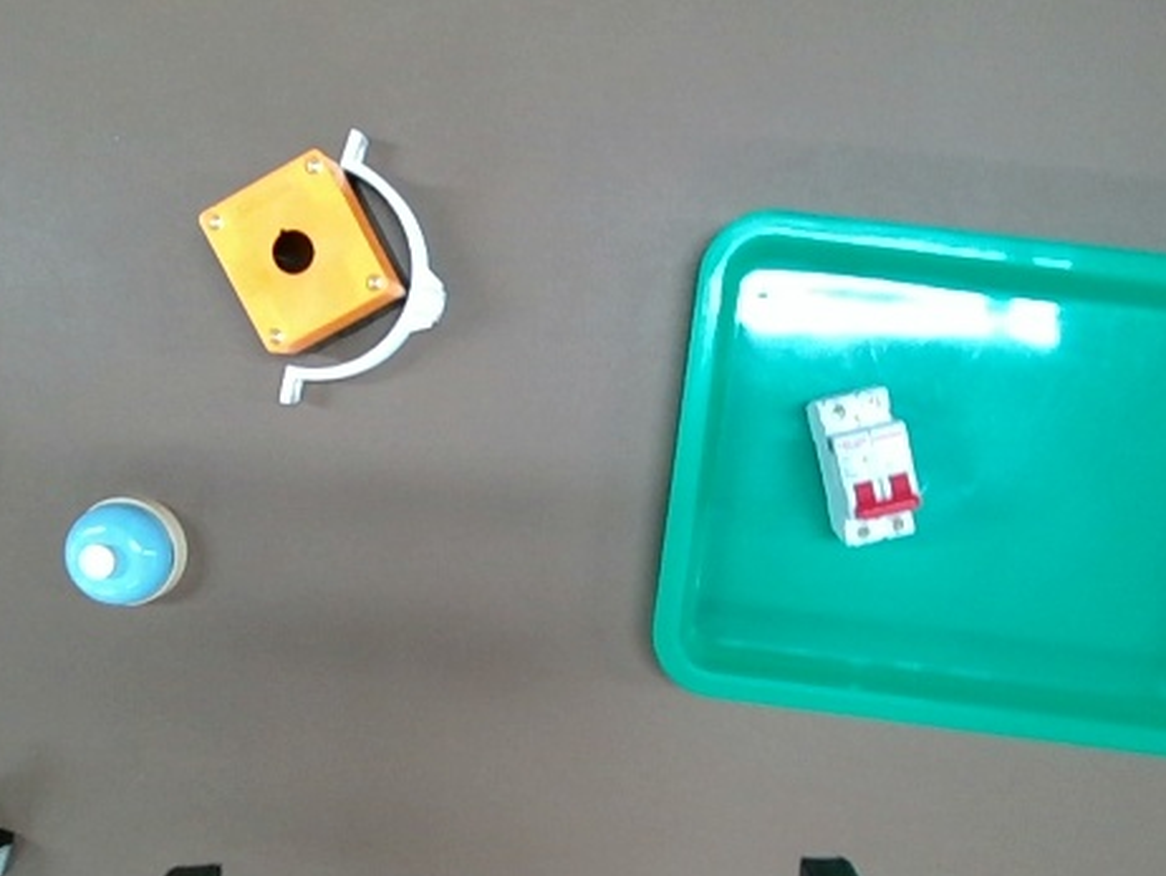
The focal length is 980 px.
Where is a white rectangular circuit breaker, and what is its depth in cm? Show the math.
Position in the image: (864, 450)
Endpoints: (851, 394), (883, 540)
Apparent size = √((883 - 851)² + (540 - 394)²) = 149 px
True size ≈ 7.5 cm
Distance = focal length × true size / apparent size = 980 × 7.5 / 149 = 49.3 cm
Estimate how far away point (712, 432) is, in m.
0.53
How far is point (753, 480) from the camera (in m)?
0.55
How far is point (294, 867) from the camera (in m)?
0.60
